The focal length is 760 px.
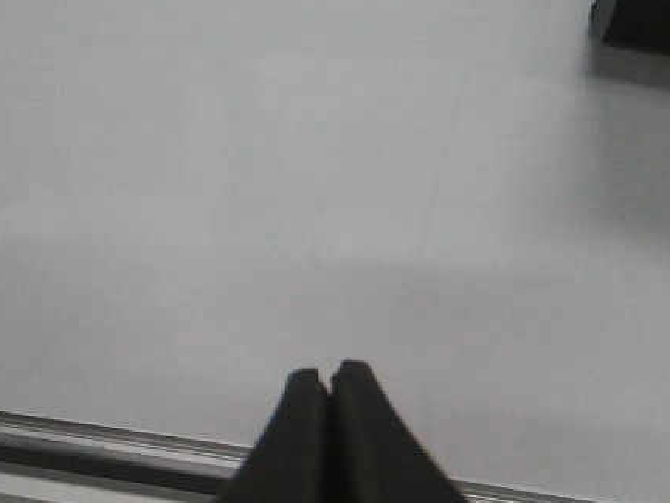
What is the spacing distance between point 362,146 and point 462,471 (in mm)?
156

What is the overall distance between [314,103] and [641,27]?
10.9 centimetres

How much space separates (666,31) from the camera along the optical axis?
0.666 ft

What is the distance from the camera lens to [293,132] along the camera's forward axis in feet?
0.90

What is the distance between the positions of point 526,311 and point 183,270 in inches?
5.48

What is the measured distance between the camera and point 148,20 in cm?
26.5

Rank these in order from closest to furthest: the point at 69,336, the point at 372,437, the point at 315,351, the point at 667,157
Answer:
the point at 372,437, the point at 667,157, the point at 315,351, the point at 69,336

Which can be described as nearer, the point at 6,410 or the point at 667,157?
the point at 667,157

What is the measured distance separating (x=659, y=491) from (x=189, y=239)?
0.710 ft

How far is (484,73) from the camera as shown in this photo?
0.25m

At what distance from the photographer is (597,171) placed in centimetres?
25.4

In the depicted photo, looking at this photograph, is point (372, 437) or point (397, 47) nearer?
point (372, 437)

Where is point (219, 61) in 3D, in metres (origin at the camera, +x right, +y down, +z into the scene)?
(-0.041, -0.067, 0.266)

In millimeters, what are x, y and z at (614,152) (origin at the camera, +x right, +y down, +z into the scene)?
(92, -32, 250)

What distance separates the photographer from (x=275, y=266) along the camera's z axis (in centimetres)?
30.5

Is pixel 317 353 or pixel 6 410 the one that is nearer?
pixel 317 353

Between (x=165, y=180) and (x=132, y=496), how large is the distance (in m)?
0.20

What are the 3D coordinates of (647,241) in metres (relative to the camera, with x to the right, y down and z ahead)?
(0.107, -0.004, 0.263)

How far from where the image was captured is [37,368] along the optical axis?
1.213 ft

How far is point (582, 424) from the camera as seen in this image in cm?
30.9

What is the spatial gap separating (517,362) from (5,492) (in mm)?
290

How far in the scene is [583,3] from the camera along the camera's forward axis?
22.8 cm

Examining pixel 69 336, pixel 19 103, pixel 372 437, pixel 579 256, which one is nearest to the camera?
pixel 372 437
